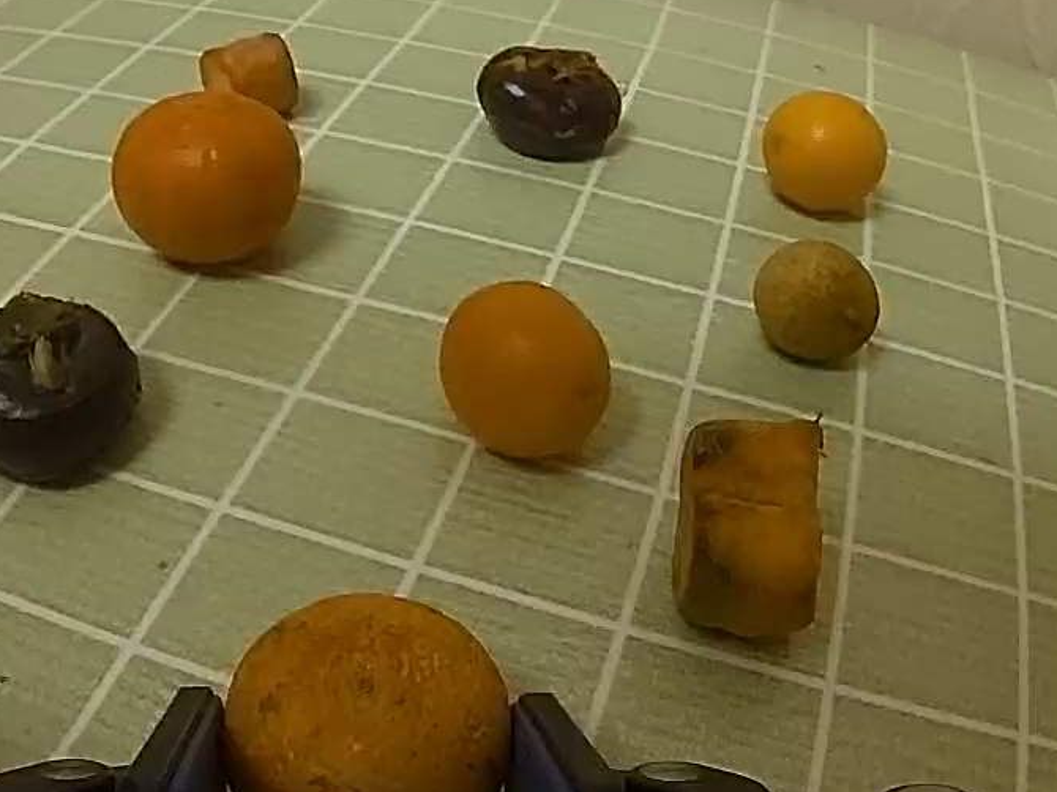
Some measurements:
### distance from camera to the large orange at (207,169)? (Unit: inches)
9.9 in

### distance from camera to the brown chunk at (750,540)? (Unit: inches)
7.0 in

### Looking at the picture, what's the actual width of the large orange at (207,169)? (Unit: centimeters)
4.3 cm

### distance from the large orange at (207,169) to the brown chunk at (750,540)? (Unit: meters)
0.141 m

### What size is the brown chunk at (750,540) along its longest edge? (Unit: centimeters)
3.5 cm

